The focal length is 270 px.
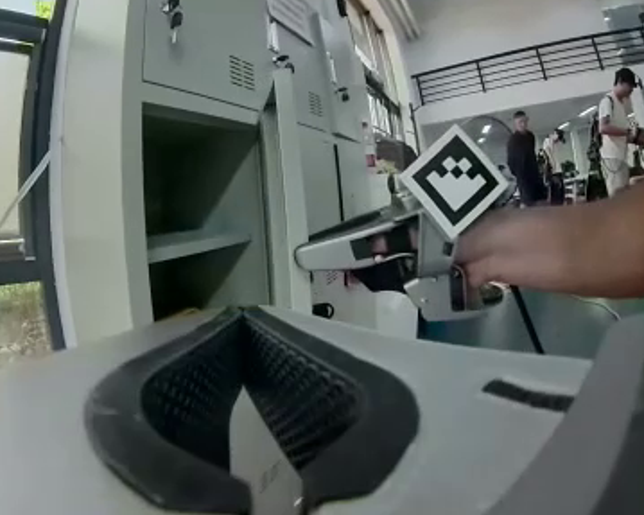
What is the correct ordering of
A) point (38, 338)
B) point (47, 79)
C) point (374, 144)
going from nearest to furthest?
point (47, 79) → point (38, 338) → point (374, 144)

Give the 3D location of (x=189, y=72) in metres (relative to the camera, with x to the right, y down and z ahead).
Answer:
(-0.191, -0.276, 0.308)

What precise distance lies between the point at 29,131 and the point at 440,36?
8.01m

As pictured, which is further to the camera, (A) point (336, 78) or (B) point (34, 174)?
(A) point (336, 78)

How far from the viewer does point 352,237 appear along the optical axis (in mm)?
252

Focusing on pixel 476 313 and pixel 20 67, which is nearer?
pixel 476 313

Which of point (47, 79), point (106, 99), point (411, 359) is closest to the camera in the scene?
point (411, 359)

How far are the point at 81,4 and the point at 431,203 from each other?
0.88 metres

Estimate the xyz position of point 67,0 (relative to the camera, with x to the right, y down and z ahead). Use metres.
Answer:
(-0.865, -0.877, 0.380)

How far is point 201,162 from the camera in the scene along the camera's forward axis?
1.912 ft

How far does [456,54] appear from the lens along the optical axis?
5.37 meters

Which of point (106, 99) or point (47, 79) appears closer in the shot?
point (106, 99)

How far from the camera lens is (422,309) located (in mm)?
277

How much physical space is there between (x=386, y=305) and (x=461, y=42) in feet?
24.03

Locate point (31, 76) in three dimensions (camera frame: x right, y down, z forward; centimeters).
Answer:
(-95.7, -55.6, 42.1)

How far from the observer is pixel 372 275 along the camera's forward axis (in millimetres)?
320

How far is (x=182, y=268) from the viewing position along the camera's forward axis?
2.327 feet

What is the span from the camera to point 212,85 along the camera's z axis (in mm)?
353

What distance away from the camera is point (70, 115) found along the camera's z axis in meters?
0.35

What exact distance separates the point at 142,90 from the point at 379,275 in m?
0.38

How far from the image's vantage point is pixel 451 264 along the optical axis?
0.24m

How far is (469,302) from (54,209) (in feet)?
3.19

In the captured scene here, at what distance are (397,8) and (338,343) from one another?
23.654ft
